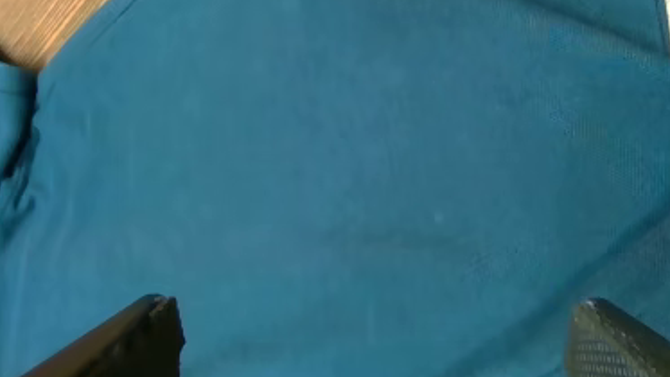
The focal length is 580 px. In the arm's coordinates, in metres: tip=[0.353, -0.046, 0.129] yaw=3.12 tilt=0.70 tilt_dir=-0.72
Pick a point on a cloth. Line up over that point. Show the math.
Cloth: pixel (360, 140)
Going straight down, the gripper lands at: (578, 211)
Error right in the picture ≈ -0.096 m
Error up in the picture ≈ 0.022 m
Picture right, in the arm's axes = (cos(yaw), sin(yaw)) = (cos(3.12), sin(3.12)) = (-1.000, 0.022)
Picture up, in the arm's axes = (-sin(yaw), cos(yaw)) = (-0.022, -1.000)
Move = error right * picture right + error up * picture up = -0.096 * (-1.000, 0.022) + 0.022 * (-0.022, -1.000) = (0.096, -0.024) m
Target = tip + move = (0.353, -0.046) + (0.096, -0.024) = (0.449, -0.070) m
Distance to move = sqrt(0.096^2 + (-0.024)^2) = 0.099 m
Lined up before moving (within 0.02 m)? 0.099 >= 0.02, so no
